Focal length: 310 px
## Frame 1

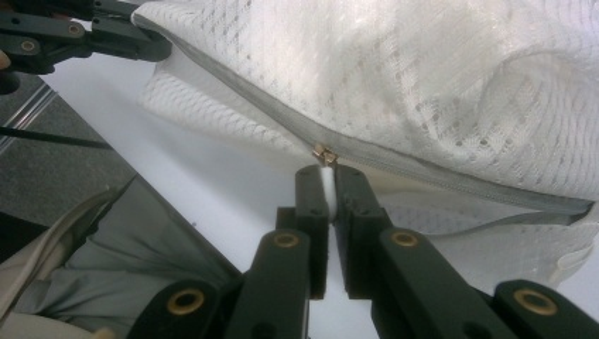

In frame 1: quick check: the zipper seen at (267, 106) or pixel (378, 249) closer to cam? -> Closer: pixel (378, 249)
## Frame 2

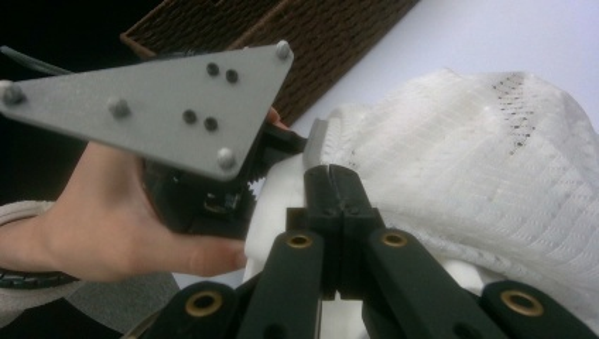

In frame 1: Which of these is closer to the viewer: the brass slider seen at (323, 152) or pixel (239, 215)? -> the brass slider seen at (323, 152)
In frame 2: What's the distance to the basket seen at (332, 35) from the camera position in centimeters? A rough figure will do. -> Maybe 34cm.
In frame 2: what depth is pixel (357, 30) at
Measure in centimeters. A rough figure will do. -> Approximately 36cm.
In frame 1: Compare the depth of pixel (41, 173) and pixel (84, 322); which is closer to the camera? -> Closer: pixel (84, 322)
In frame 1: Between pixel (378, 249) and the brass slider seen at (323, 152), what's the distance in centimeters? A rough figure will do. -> They're about 4cm apart.
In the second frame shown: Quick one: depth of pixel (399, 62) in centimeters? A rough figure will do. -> It's roughly 36cm from the lens.
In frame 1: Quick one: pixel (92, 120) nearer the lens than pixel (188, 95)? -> No
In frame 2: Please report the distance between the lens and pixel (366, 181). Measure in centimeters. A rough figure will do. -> Depth: 13cm.
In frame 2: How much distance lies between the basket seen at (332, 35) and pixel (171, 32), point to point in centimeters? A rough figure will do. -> They're about 26cm apart.
